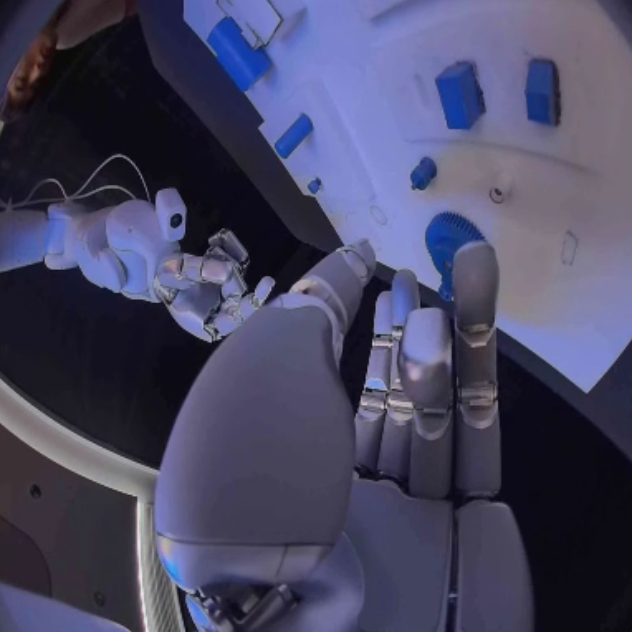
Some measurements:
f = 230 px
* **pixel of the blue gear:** (450,239)
